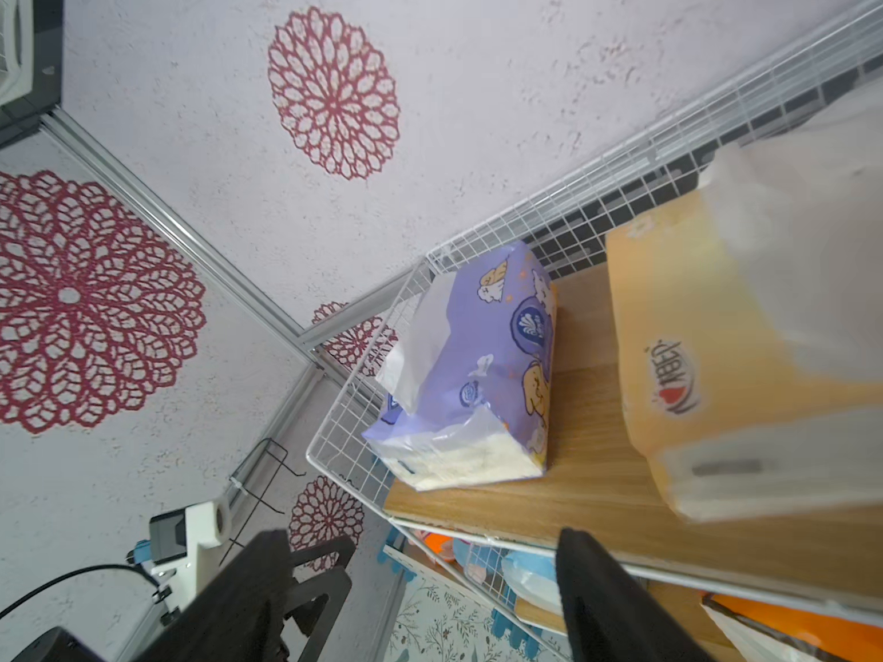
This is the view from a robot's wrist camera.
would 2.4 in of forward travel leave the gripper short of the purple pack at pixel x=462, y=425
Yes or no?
yes
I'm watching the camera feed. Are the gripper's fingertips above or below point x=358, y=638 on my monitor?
In the image, the gripper's fingertips are above point x=358, y=638.
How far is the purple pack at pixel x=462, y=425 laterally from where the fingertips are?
I'd say 1.9 cm right.
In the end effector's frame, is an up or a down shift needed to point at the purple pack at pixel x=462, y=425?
Shift down.
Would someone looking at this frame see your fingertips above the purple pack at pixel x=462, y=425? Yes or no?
No.
